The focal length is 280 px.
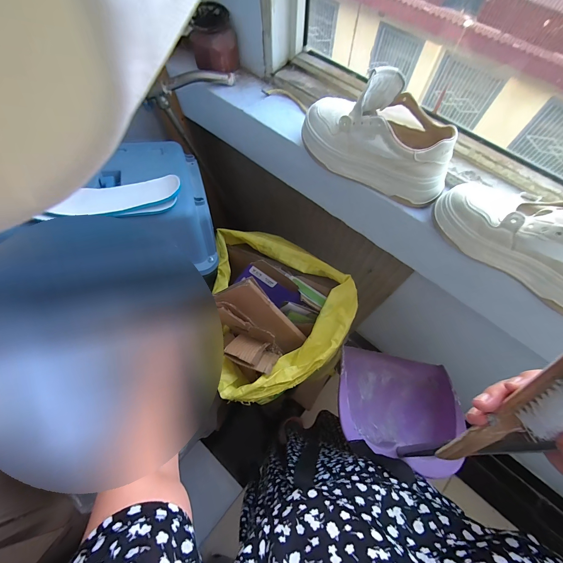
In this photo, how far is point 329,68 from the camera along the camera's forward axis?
0.526 m

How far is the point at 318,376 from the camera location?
1.036 m

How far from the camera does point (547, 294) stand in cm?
38.1

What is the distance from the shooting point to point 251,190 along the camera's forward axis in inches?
33.94

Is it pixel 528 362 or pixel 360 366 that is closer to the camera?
pixel 528 362

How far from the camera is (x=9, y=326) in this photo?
1.442 ft

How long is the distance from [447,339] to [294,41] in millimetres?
743

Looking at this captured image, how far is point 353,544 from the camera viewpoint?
0.222 m

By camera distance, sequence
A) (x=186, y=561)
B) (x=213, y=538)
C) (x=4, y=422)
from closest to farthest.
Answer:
1. (x=186, y=561)
2. (x=4, y=422)
3. (x=213, y=538)

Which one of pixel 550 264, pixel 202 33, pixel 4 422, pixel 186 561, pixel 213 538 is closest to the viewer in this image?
pixel 186 561

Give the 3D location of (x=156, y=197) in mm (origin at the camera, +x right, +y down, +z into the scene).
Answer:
(-206, -139, 463)

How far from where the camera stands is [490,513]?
107.8cm

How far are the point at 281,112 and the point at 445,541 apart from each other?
66.1cm

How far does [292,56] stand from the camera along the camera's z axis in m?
0.554

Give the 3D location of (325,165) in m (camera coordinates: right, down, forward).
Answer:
(0.076, -0.201, 0.486)

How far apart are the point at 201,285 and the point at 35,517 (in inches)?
21.14

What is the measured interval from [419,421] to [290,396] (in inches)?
19.33

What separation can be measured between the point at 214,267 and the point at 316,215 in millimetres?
337

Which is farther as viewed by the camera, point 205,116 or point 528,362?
point 205,116

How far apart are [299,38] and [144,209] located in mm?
434

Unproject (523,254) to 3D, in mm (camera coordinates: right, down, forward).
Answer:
(317, -35, 366)

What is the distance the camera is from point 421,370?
71.6 cm

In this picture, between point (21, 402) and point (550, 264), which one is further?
point (21, 402)
